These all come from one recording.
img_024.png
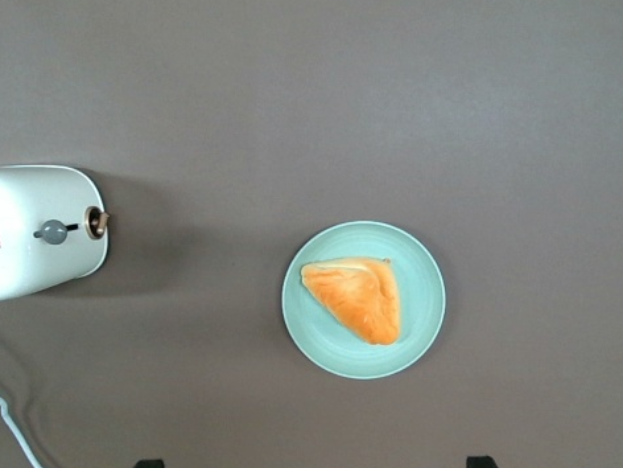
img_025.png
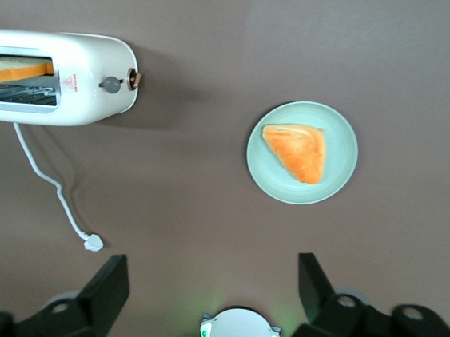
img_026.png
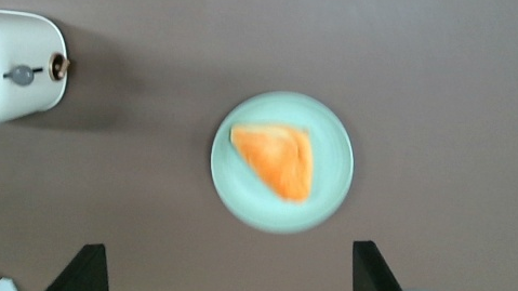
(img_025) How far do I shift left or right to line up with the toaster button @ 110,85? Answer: Left by 0.167 m.
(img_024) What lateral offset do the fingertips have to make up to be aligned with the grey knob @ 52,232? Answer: Left by 0.282 m.
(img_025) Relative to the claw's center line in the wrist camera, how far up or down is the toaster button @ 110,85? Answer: Up by 0.104 m.
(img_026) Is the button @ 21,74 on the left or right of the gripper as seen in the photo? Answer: Left.
